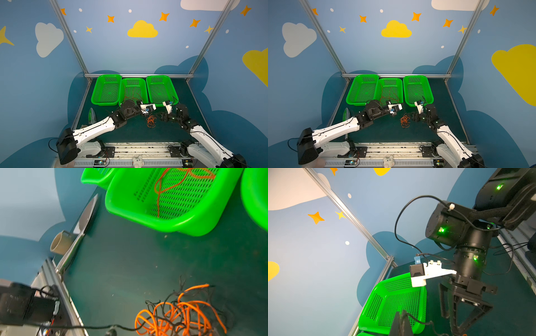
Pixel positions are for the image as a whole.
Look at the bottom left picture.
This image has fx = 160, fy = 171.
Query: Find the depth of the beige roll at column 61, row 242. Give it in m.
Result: 0.595 metres
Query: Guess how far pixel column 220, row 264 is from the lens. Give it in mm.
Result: 225 millimetres
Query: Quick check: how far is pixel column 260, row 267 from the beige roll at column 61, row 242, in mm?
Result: 584 millimetres
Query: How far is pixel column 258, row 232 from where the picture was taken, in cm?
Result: 20.1 centimetres
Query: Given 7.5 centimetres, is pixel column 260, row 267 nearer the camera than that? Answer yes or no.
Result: No
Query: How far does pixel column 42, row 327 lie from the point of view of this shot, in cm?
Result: 49.4 centimetres
